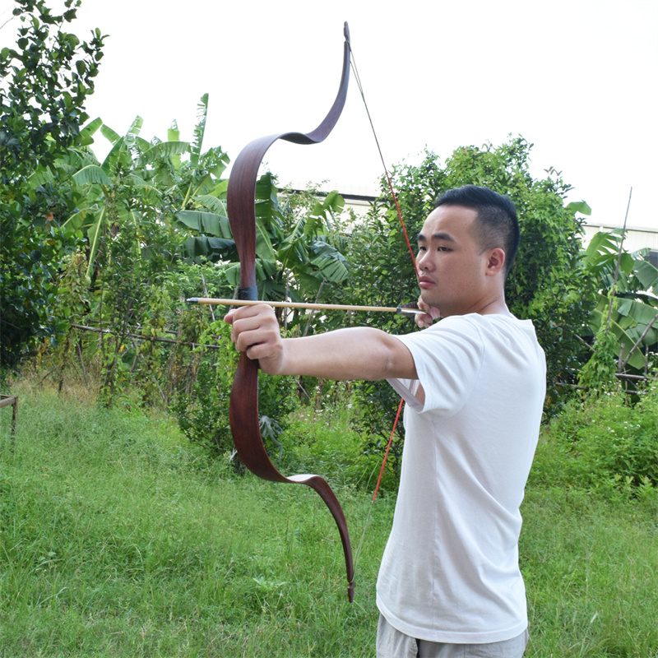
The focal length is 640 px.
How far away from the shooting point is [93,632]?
2494mm

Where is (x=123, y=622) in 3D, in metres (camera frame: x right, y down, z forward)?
(-0.83, 1.18, 2.57)

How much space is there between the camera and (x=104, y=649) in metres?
2.39

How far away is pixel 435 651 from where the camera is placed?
121 cm

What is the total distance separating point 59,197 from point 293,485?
252 cm

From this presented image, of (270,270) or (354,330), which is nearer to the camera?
(354,330)

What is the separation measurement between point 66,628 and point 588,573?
2.53m

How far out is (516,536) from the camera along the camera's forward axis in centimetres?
129

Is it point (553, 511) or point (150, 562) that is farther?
point (553, 511)

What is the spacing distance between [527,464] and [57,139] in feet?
10.9

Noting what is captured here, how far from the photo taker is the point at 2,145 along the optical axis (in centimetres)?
342

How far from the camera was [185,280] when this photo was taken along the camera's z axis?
7875mm

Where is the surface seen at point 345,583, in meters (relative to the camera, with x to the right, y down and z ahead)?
(0.08, 1.22, 3.04)

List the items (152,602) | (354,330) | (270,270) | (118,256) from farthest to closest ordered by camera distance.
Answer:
(270,270) > (118,256) > (152,602) > (354,330)

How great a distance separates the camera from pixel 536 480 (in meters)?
5.05

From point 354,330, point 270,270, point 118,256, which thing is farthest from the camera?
point 270,270

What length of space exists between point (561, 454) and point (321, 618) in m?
3.29

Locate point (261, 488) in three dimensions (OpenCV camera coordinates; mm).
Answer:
(-462, 1102, 4387)

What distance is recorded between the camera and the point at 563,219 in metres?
4.49

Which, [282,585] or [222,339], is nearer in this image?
[282,585]

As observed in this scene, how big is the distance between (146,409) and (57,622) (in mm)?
3958

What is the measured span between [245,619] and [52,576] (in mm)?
902

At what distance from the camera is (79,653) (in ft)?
7.75
